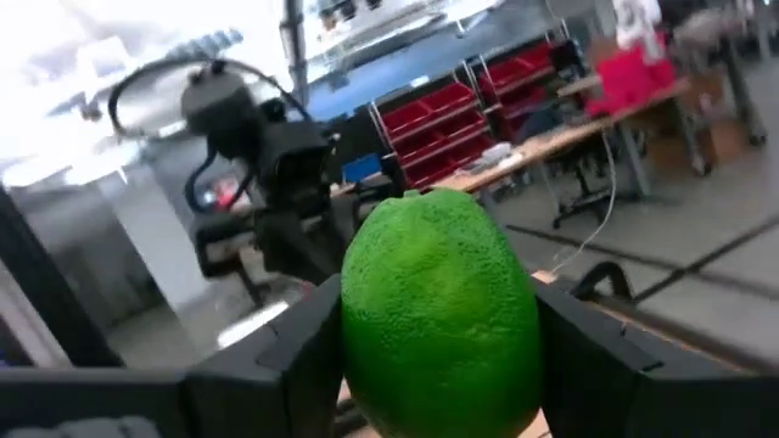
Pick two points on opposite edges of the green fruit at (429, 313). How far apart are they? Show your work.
Real span ≈ 4.2 cm
Edges: (342, 313), (536, 313)
Apparent span = 536 - 342 = 194 px
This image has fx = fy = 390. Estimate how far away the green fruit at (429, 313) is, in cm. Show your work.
Distance = focal length · real span / apparent span = 390 · 4.2 / 194 = 8.4 cm
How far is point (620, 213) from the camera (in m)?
2.978
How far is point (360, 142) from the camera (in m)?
4.577
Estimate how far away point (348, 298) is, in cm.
8.8
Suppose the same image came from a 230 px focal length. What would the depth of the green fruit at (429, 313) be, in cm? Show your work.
Distance = focal length · real span / apparent span = 230 · 4.2 / 194 = 5.0 cm
